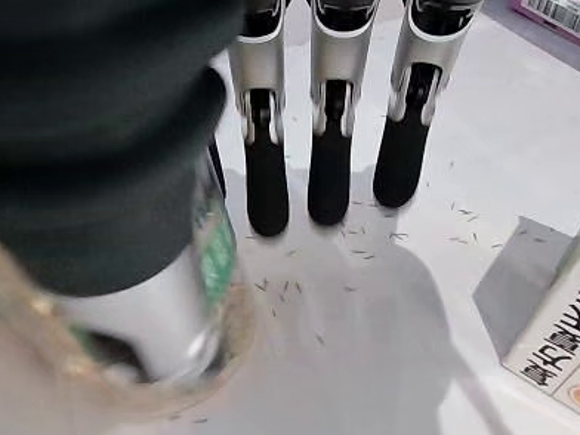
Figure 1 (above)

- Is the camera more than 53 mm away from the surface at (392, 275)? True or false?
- true
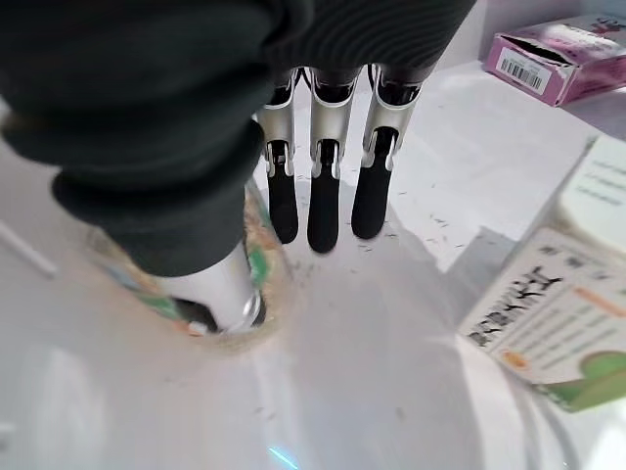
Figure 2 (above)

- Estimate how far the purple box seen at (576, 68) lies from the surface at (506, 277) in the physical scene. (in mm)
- 193 mm
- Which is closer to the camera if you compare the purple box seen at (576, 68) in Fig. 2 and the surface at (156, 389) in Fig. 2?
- the surface at (156, 389) in Fig. 2
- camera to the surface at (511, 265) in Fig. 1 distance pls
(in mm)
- 131 mm
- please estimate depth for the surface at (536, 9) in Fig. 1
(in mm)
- 239 mm
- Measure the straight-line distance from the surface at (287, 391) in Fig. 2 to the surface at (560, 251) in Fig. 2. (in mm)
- 86 mm
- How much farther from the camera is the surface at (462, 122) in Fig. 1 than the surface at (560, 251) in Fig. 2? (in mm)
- 124 mm
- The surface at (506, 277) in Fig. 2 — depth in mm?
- 74 mm
